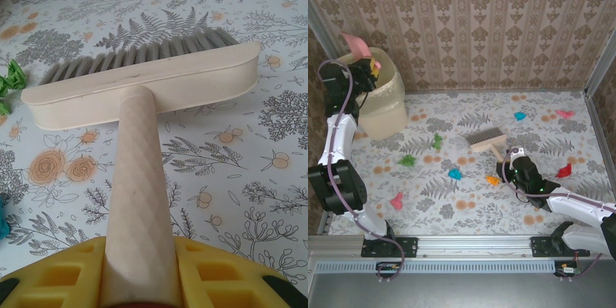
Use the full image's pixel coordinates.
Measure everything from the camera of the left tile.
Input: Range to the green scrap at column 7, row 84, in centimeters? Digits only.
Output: 30.4
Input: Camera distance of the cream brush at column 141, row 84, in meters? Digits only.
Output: 0.149
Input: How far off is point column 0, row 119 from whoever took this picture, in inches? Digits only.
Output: 12.2
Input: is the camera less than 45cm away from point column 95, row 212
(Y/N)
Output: Y
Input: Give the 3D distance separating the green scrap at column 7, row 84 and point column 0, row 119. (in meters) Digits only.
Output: 0.045
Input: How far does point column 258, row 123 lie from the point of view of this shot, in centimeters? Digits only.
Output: 23.0
